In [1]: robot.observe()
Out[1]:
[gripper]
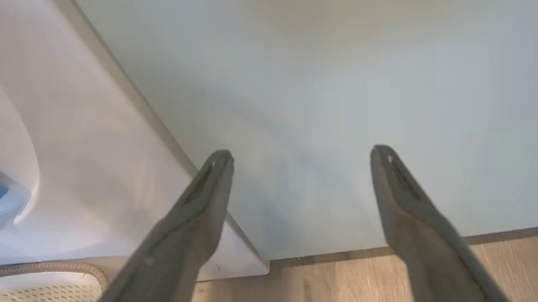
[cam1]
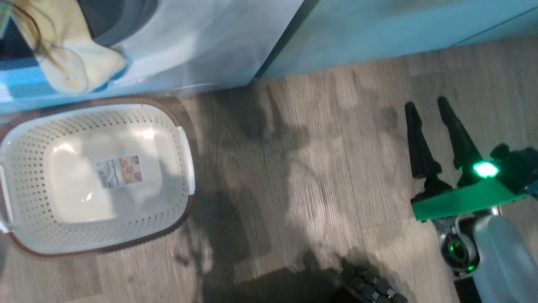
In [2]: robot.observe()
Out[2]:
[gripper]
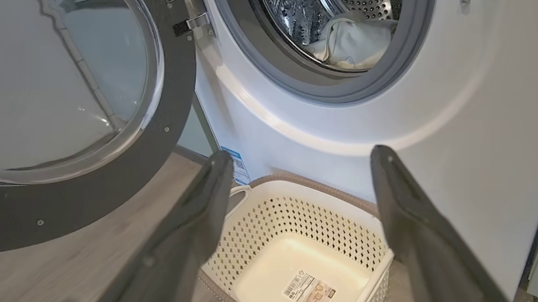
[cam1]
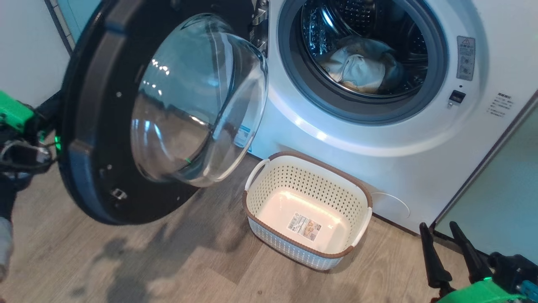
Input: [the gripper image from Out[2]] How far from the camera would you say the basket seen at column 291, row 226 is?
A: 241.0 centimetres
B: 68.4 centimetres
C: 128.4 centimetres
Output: B
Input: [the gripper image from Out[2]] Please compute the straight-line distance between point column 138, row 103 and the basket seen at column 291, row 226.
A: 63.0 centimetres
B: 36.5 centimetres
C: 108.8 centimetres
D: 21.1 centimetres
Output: B
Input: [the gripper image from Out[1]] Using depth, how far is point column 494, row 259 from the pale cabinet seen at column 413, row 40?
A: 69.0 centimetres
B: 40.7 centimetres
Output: B
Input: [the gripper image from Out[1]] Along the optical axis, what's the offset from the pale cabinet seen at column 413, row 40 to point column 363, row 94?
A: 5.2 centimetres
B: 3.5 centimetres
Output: B
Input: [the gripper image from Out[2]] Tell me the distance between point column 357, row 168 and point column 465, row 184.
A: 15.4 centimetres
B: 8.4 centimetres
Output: A
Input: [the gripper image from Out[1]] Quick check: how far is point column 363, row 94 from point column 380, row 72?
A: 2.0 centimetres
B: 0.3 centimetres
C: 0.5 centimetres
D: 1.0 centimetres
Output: A
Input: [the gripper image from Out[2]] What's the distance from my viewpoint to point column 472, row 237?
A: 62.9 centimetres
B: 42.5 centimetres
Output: B
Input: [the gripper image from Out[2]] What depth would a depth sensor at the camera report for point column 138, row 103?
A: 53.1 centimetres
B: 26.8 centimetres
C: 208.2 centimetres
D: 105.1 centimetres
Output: A
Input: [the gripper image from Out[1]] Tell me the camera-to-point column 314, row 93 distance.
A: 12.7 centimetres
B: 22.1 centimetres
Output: B
